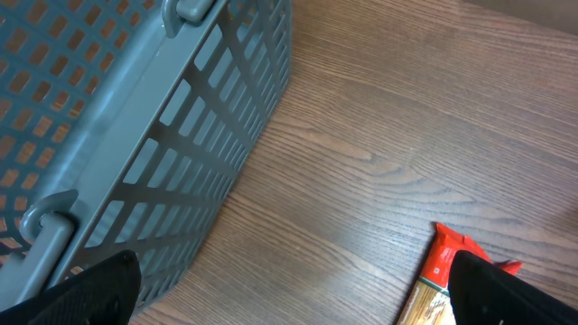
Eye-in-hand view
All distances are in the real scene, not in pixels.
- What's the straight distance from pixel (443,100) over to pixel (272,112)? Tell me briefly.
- About 223 millimetres, straight-line.
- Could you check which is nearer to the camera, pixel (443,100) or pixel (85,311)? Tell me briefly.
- Should be pixel (85,311).
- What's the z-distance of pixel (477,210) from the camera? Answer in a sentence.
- It's about 347 millimetres away.
